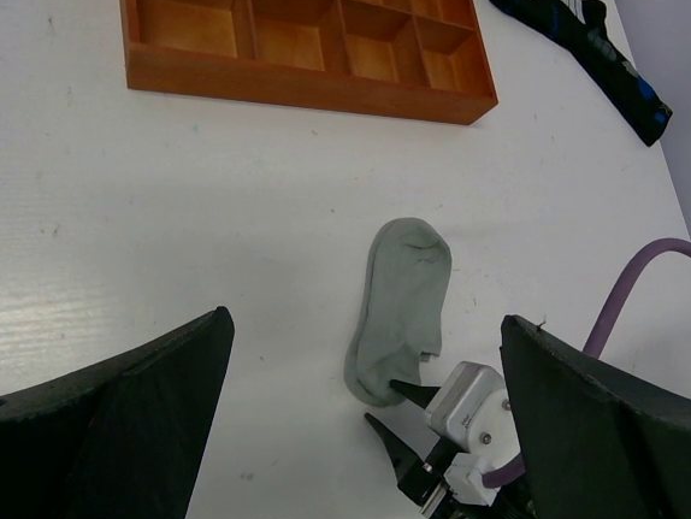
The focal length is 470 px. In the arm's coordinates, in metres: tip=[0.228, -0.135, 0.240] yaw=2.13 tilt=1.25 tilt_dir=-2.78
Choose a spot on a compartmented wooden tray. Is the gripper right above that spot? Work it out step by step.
Compartmented wooden tray: pixel (301, 89)
Where the gripper would land: (214, 374)
Error right in the picture ≈ 0.037 m
Error up in the picture ≈ 0.240 m
Picture right, in the arm's axes = (cos(yaw), sin(yaw)) = (cos(2.13), sin(2.13)) = (-0.531, 0.848)
Picture up, in the arm's axes = (-sin(yaw), cos(yaw)) = (-0.848, -0.531)
Move = error right × picture right + error up × picture up = 0.037 × (-0.531, 0.848) + 0.240 × (-0.848, -0.531) = (-0.223, -0.096) m
Goal = tip + move = (0.228, -0.135) + (-0.223, -0.096) = (0.005, -0.231) m
Distance to move = √((-0.223)² + (-0.096)²) = 0.243 m
Lined up (within 0.02 m)? 0.243 ≥ 0.02, so no
